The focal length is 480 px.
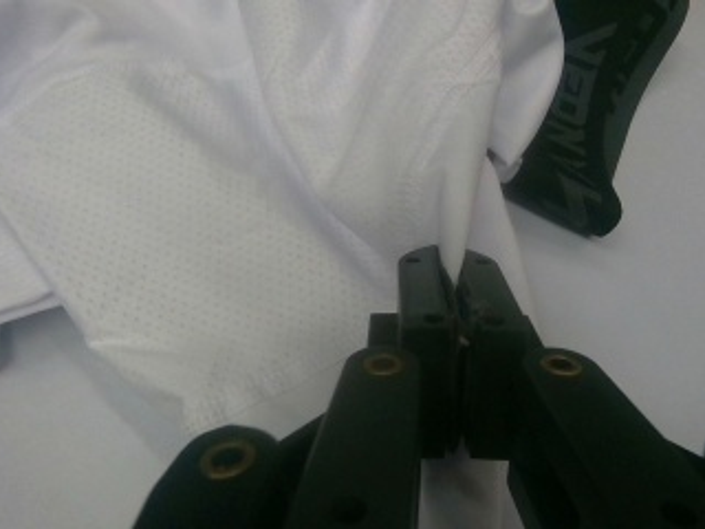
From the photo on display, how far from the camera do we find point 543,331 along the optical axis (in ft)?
0.442

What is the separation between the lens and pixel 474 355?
0.244 feet

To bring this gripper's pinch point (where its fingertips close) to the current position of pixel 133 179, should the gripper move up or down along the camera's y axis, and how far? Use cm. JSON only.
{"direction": "up", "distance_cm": 2.9}

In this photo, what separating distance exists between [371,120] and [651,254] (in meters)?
0.101

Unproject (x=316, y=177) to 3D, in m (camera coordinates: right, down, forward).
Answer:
(-0.009, -0.023, 0.131)

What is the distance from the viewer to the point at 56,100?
5.64 inches

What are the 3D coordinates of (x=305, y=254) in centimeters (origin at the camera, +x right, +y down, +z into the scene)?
(-1.2, -0.2, 12.2)

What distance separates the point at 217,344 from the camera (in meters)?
0.104

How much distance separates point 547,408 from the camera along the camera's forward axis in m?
0.060

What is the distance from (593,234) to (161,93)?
0.143m

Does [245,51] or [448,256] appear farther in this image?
[245,51]

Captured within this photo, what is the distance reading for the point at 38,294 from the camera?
0.342 ft

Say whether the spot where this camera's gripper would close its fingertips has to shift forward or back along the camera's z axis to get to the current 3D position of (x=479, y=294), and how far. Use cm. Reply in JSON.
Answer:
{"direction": "back", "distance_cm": 2.8}

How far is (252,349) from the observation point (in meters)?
0.105

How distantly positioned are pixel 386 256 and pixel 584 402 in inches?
2.65

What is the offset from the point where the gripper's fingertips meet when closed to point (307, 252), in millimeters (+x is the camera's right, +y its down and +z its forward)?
(-30, -9, 11)

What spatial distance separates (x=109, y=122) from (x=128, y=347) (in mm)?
74

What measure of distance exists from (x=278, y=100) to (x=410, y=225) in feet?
0.201

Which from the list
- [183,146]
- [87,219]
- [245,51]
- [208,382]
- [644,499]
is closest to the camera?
[644,499]

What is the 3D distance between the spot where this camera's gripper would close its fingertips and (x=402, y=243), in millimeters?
16

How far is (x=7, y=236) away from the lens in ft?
0.378

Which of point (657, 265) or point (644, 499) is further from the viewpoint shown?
point (657, 265)

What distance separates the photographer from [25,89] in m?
0.146

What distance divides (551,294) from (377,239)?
2.33 inches

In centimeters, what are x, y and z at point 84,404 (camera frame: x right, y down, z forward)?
(-5.5, 2.9, 10.3)

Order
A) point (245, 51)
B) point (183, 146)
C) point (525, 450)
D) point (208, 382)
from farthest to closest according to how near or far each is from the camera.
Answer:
point (245, 51)
point (183, 146)
point (208, 382)
point (525, 450)
